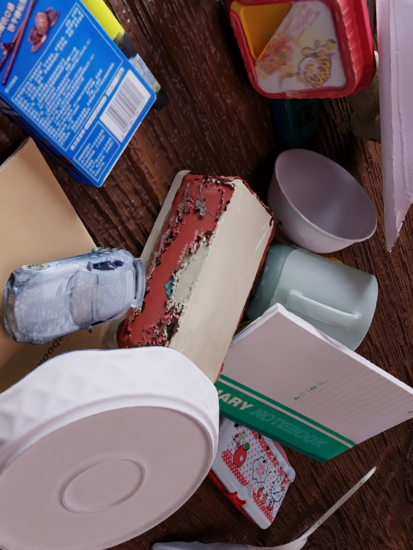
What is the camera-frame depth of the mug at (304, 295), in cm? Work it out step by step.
Edges: (259, 279), (374, 313)
Physical size across the view ≈ 11.1 cm
Size in the image = sqrt((374 - 259)^2 + (313 - 279)^2) = 120 px
Focal length ≈ 700 px
Depth = focal length * physical size / size in the image = 700 * 11.1 / 120 = 64.8 cm
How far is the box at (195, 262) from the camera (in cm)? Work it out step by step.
Edges: (236, 177), (176, 351)
Physical size across the view ≈ 15.3 cm
Size in the image = sqrt((236 - 176)^2 + (351 - 177)^2) = 184 px
Depth = focal length * physical size / size in the image = 700 * 15.3 / 184 = 58.2 cm
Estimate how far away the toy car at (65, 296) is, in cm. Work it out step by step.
Edges: (3, 312), (145, 278)
Physical size across the view ≈ 10.4 cm
Size in the image = sqrt((145 - 3)^2 + (312 - 278)^2) = 146 px
Depth = focal length * physical size / size in the image = 700 * 10.4 / 146 = 49.9 cm
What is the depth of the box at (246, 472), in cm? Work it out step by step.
Edges: (217, 442), (293, 480)
Physical size across the view ≈ 9.3 cm
Size in the image = sqrt((293 - 217)^2 + (480 - 442)^2) = 85 px
Depth = focal length * physical size / size in the image = 700 * 9.3 / 85 = 76.6 cm
